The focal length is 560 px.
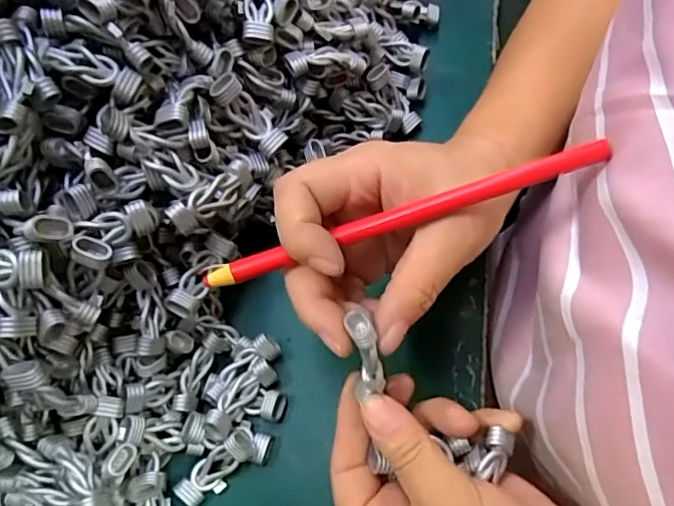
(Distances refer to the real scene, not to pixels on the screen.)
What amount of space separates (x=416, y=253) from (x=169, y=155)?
12.4 centimetres

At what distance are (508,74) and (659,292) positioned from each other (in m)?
0.147

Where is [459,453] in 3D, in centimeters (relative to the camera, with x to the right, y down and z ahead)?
(5.4, 8.8, 24.1)

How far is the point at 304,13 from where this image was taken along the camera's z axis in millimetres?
298

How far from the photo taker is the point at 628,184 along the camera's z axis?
212 mm

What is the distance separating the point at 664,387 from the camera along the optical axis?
17.7cm

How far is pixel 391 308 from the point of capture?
223 mm

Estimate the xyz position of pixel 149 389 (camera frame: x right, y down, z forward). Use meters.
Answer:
(-0.092, 0.067, 0.281)

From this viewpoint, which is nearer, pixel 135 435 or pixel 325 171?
pixel 325 171

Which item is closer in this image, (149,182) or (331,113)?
(149,182)

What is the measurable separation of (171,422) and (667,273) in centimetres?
23.9

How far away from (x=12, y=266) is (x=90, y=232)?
34mm

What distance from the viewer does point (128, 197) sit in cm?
26.6

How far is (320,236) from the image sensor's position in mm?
213

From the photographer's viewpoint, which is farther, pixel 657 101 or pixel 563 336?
pixel 563 336

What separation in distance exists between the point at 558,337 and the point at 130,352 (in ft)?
0.671

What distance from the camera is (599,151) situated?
0.715ft

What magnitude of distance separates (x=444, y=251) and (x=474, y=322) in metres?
0.101

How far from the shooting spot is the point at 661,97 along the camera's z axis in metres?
0.202

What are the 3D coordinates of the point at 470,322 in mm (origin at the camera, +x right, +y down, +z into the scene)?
(76, 40, 313)

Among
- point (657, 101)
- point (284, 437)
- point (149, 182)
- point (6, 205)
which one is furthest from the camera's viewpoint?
point (284, 437)

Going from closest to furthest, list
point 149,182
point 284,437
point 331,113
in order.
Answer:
1. point 149,182
2. point 284,437
3. point 331,113

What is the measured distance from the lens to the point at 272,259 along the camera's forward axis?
0.748 feet
